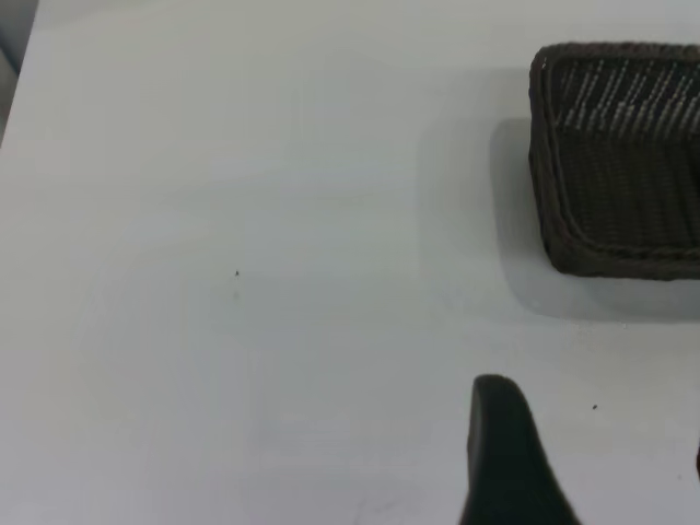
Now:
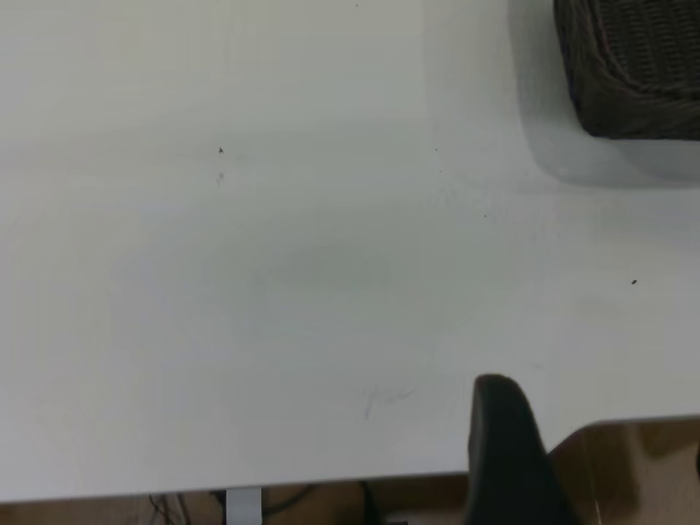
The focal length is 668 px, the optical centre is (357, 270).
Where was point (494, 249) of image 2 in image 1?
[473, 373]
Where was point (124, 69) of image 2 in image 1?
[151, 198]
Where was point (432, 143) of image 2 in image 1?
[420, 273]
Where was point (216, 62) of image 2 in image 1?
[233, 195]
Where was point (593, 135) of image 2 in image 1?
[561, 271]
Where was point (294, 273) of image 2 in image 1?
[294, 389]
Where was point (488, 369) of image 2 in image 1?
[465, 485]
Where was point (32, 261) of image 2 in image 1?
[60, 372]
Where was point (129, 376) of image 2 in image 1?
[141, 482]
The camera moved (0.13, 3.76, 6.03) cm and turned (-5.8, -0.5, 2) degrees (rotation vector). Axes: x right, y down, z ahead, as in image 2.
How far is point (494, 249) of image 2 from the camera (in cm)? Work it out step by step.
Match in image 1: (473, 373)
Lens distortion: small
Corrected for the turn = (473, 373) rotated by (5.8, 0.5, -2) degrees = (480, 301)
Parallax in y = 301 − 249 = 52 px
Pixels from centre = 301 − 270 = 31 px
Depth = (focal length × move down − pixels from centre × move ahead) ÷ parallax = (668 × 3.76 − 31 × 6.03) ÷ 52 = (2511.68 − 186.93) ÷ 52 = 2324.75 ÷ 52 = 44.7 cm
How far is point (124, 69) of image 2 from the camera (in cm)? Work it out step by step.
Match in image 1: (151, 198)
Lens distortion: small
Corrected for the turn = (151, 198) rotated by (5.8, 0.5, -2) degrees = (151, 136)
Parallax in y = 136 − 69 = 67 px
Pixels from centre = 136 − 270 = -134 px
Depth = (focal length × move down − pixels from centre × move ahead) ÷ parallax = (668 × 3.76 − (-134) × 6.03) ÷ 67 = (2511.68 − (-808.02)) ÷ 67 = 3319.7 ÷ 67 = 49.5 cm
